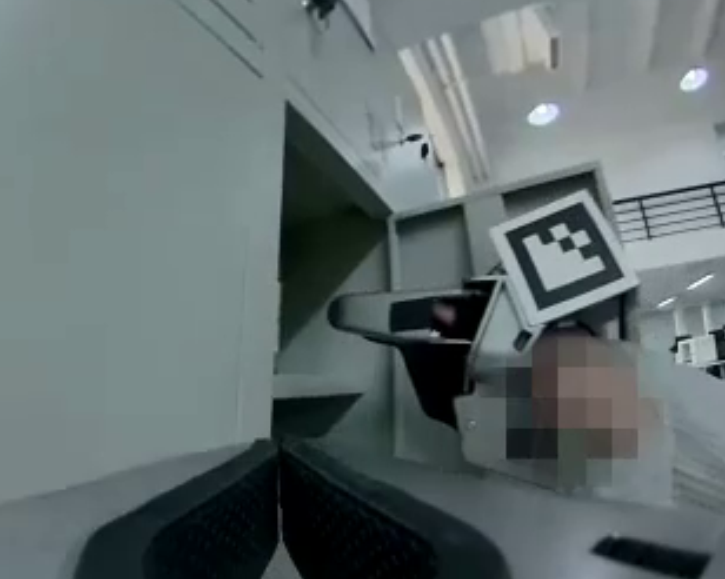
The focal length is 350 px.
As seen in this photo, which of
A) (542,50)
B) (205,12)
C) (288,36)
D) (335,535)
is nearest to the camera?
(335,535)

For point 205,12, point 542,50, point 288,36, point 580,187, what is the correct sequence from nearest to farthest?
point 205,12, point 288,36, point 580,187, point 542,50

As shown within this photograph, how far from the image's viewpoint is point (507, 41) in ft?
13.479

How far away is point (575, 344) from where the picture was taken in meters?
0.202

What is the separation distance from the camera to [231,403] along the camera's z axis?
0.171 metres

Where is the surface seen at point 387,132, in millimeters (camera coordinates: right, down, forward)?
(43, -228, 504)

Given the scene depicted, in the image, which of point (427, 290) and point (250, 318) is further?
point (427, 290)

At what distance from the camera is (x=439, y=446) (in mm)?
391

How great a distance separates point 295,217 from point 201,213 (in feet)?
1.144

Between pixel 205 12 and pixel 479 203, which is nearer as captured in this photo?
pixel 205 12

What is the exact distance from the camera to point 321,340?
0.495 metres

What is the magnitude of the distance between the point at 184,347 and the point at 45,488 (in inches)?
3.23

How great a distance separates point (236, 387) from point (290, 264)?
38.3cm

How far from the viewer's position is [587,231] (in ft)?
0.633

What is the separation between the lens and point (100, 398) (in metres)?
0.106

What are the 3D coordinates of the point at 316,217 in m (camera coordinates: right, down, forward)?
(-0.064, -0.105, 0.510)

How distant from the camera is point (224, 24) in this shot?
19.2cm

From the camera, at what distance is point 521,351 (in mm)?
192

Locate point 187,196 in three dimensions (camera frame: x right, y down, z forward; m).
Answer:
(-0.085, -0.046, 0.156)

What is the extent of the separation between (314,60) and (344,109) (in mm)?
66

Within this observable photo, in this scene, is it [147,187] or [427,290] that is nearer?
[147,187]

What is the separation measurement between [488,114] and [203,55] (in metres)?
5.921

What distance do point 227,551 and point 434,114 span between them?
5.563 metres
